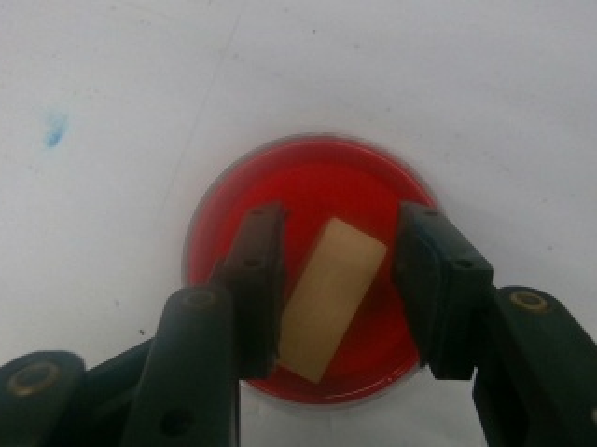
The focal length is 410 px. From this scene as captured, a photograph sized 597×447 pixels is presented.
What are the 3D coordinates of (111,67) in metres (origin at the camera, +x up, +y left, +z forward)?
(0.055, 0.066, 0.143)

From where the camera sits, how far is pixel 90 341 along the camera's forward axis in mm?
133

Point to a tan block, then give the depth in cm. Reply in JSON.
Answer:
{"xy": [329, 298], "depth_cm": 9.2}

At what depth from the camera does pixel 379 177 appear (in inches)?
4.68

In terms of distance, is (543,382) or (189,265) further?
(189,265)

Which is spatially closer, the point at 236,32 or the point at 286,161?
the point at 286,161

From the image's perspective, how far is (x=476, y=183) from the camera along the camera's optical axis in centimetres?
13.1

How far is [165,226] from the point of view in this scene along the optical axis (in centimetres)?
13.5

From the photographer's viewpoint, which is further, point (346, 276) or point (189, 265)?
point (189, 265)

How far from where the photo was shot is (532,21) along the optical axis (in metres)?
0.14

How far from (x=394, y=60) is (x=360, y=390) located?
10.6 centimetres

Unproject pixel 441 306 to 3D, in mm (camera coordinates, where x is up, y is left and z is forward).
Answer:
(-15, -26, 73)

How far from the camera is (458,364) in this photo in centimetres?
7.4

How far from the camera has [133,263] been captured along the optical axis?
13.5cm

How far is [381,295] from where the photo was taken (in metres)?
0.11

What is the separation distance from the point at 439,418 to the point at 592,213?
82 millimetres

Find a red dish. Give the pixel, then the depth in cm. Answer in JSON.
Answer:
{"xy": [308, 183], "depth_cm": 12.2}

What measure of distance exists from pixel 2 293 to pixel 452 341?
14.1 centimetres

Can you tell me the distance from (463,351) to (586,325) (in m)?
0.08
